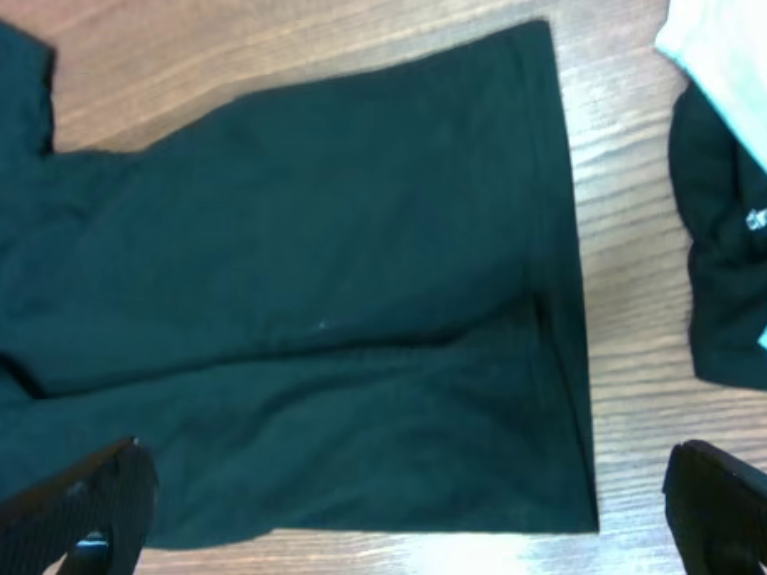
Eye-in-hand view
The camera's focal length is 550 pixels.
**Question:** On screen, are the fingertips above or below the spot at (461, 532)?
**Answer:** above

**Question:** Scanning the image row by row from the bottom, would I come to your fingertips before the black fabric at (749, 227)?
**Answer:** yes

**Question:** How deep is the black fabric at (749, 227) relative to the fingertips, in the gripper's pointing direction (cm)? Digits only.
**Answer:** 19.7

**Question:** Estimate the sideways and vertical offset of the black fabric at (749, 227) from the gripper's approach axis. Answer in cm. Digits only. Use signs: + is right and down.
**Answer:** (17.7, 2.8)

